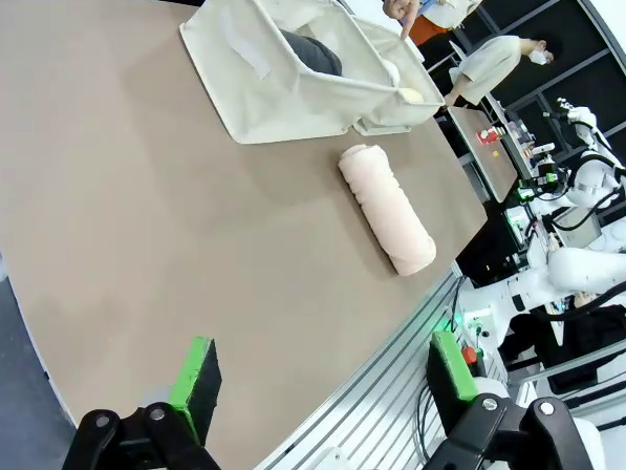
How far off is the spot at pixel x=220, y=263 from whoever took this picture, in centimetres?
37.6 cm.
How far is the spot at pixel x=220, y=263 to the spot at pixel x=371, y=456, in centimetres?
46.1 cm.
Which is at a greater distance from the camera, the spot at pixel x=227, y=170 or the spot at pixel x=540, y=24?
The spot at pixel x=540, y=24.
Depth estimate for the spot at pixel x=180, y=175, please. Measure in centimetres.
38.4 cm.
